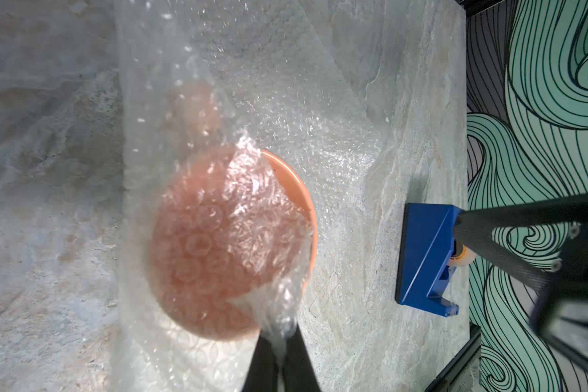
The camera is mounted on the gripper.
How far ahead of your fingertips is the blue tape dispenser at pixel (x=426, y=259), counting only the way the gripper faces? 19.7 centimetres ahead.
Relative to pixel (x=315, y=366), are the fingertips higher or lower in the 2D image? The fingertips are higher in the 2D image.
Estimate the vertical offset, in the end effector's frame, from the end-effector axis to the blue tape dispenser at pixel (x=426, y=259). Shift 14.3 centimetres down.
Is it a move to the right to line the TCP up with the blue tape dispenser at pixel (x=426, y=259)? Yes.
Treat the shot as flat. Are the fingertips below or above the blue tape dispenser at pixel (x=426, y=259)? The fingertips appear below the blue tape dispenser at pixel (x=426, y=259) in the shot.
